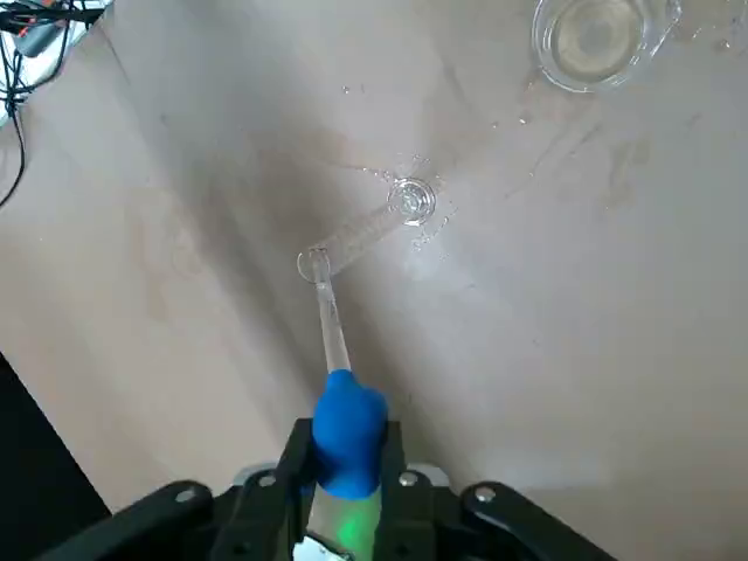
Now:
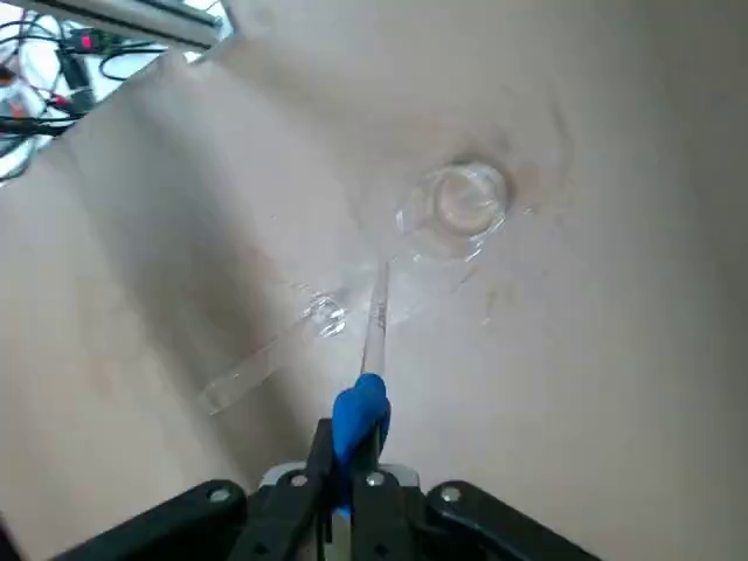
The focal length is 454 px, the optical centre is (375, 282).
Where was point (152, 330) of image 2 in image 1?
[209, 240]
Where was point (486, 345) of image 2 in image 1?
[609, 219]
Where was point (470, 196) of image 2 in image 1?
[600, 25]
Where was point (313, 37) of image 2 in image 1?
out of view
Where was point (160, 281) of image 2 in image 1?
[216, 182]
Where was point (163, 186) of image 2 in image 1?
[215, 67]
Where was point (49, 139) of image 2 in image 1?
[83, 29]
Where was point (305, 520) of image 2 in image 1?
on the gripper
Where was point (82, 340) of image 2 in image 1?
[134, 260]
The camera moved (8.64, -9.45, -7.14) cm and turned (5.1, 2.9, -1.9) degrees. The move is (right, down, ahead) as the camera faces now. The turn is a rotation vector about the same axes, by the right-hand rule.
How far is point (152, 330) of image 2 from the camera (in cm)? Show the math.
Same point in image 1: (209, 240)
Lens distortion: small
With the camera's turn undone = (209, 240) rotated by (-5.1, -2.9, 1.9) degrees = (184, 274)
Parallax in y = 274 − 330 = -56 px
Pixels from centre = 274 − 282 = -8 px
Depth = (focal length × move down − pixels from centre × move ahead) ÷ parallax = (454 × (-9.45) − (-8) × (-7.14)) ÷ (-56) = (-4290.3 − 57.12) ÷ (-56) = -4347.42 ÷ (-56) = 77.6 cm
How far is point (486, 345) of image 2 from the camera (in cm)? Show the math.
Same point in image 1: (609, 219)
Lens distortion: small
With the camera's turn undone = (609, 219) rotated by (-5.1, -2.9, 1.9) degrees = (580, 268)
Parallax in x = 580 − 486 = 94 px
Pixels from centre = 580 − 375 = 205 px
Depth = (focal length × move right − pixels from centre × move ahead) ÷ parallax = (454 × 8.64 − 205 × (-7.14)) ÷ 94 = (3922.56 − (-1463.7)) ÷ 94 = 5386.26 ÷ 94 = 57.3 cm
